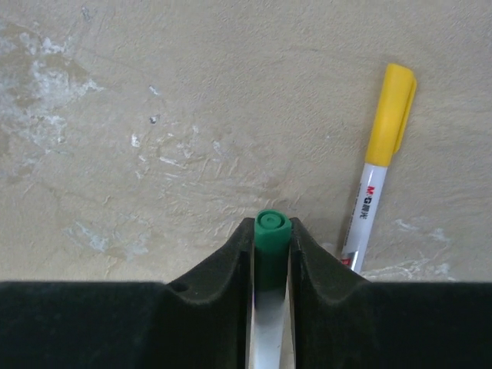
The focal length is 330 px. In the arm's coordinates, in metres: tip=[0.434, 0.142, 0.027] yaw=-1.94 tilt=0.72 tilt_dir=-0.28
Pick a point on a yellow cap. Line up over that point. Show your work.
Yellow cap: pixel (389, 119)
Spot straight below the gripper: (271, 224)
Offset right in the picture ≈ 0.051 m
Offset up in the picture ≈ 0.046 m
Picture right, in the arm's axes = (cos(yaw), sin(yaw)) = (cos(-1.94), sin(-1.94)) = (-0.361, -0.933)
Picture up, in the arm's axes = (-sin(yaw), cos(yaw)) = (0.933, -0.361)
Move = offset right × picture right + offset up × picture up = 0.051 × (-0.361, -0.933) + 0.046 × (0.933, -0.361) = (0.025, -0.064) m
Target = tip + move = (0.434, 0.142) + (0.025, -0.064) = (0.459, 0.078) m
Distance to move = √(0.025² + (-0.064)²) = 0.069 m
Lined up already (within 0.02 m)? 0.069 ≥ 0.02, so no
